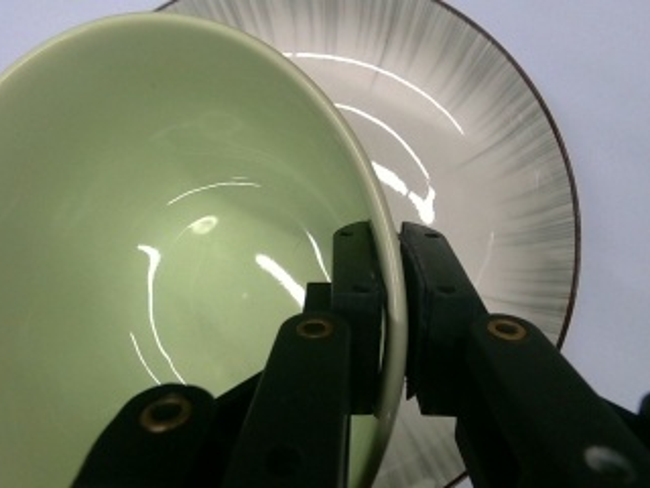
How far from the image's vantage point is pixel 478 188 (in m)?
0.153

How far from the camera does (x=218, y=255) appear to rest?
145 millimetres

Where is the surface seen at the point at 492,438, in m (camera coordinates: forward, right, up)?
(0.063, 0.024, -0.028)

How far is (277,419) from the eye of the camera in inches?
2.10

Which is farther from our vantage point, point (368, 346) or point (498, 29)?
point (498, 29)

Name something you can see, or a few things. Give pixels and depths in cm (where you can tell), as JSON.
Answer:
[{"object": "pale green bowl", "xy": [118, 253]}, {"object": "wider grey striped plate", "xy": [504, 173], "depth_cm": 14.7}]

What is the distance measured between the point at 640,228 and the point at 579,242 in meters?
0.046

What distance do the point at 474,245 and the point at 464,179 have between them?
24 millimetres

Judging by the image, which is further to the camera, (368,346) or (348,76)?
(348,76)

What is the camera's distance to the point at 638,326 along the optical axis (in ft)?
0.479

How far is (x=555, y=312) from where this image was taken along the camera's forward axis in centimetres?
12.5

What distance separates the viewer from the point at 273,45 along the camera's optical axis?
6.80 inches

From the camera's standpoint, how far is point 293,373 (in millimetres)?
61

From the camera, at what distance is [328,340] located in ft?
0.221

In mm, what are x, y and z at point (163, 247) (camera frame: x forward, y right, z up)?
(145, -52, -1)

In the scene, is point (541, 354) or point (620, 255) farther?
point (620, 255)

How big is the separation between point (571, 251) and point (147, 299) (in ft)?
0.430

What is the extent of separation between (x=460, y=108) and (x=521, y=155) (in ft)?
0.093
